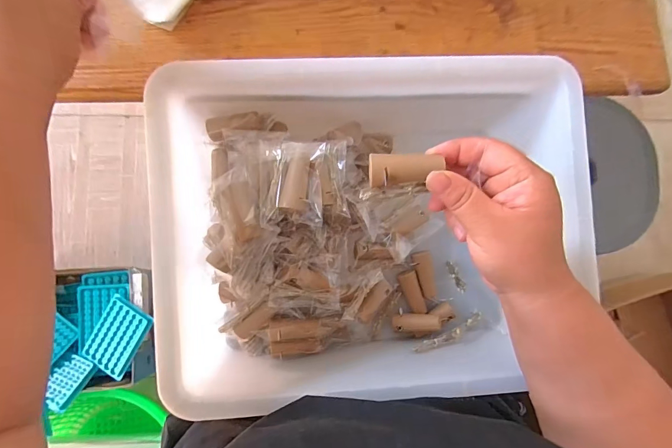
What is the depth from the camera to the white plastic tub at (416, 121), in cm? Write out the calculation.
Opposite edges: (149, 238), (594, 238)
True size across the line of sight ≈ 43.1 cm
Size in pixels = 594 − 149 = 445 px
Focal length ≈ 360 px
Distance = focal length × true size ÷ size in pixels = 360 × 43.1 ÷ 445 = 34.9 cm
